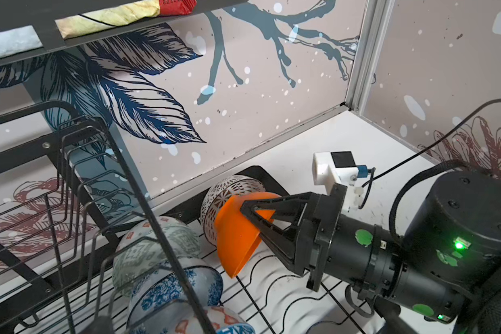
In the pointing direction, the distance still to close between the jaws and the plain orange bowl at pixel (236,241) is 7.4 inches.
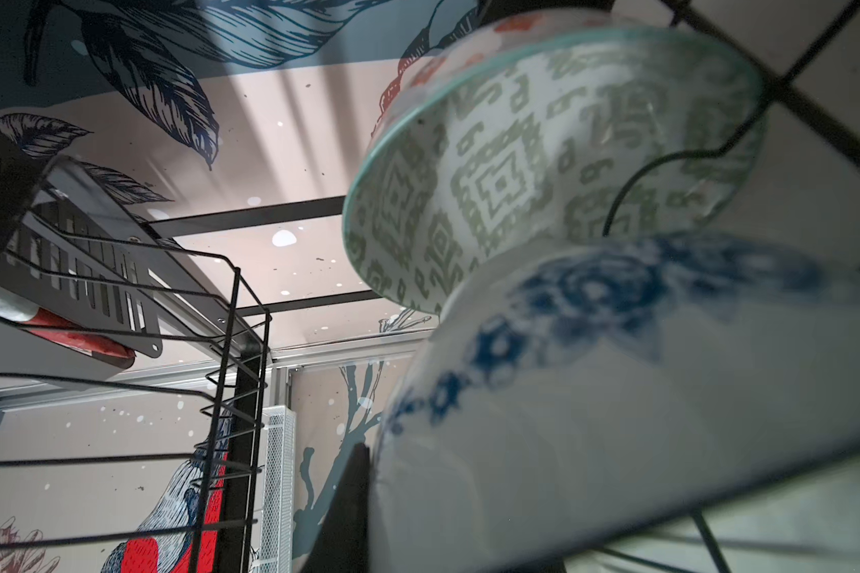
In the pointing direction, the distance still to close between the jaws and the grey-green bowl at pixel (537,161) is 3.4 inches.
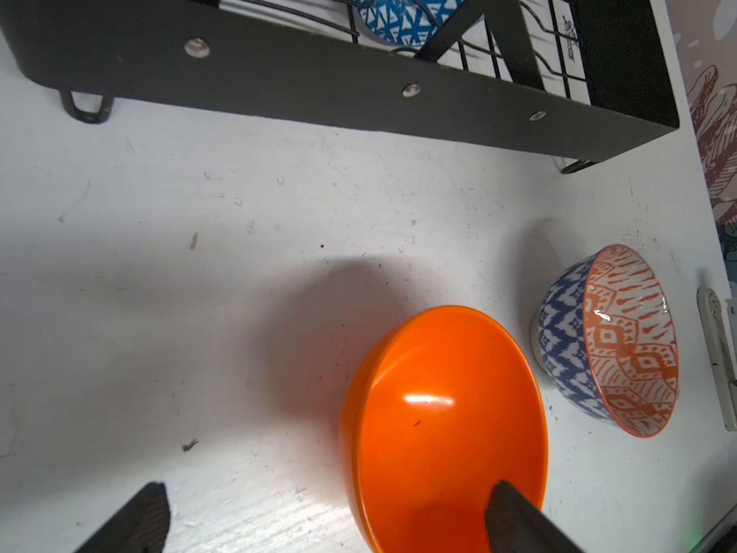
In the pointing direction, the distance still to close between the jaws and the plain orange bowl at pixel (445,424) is 3.5 inches.
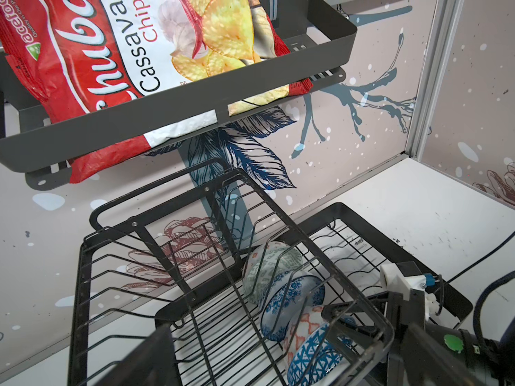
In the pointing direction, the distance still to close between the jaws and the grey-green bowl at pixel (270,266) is 9.4 inches.
